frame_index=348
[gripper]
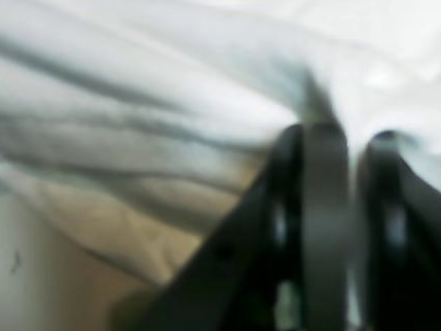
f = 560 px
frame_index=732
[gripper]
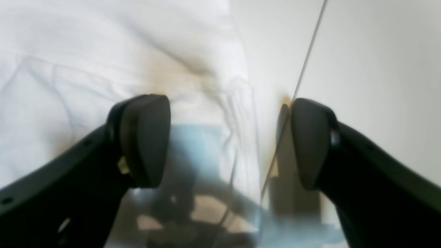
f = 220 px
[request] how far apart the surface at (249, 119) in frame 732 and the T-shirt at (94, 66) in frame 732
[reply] around 8.9 cm
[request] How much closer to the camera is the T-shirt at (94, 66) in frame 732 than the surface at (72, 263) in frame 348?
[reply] 8.4 cm
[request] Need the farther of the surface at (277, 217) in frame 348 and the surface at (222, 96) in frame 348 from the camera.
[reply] the surface at (222, 96) in frame 348
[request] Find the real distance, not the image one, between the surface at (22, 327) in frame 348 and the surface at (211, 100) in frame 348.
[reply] around 11.8 cm
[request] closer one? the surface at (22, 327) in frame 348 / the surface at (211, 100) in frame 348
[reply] the surface at (211, 100) in frame 348
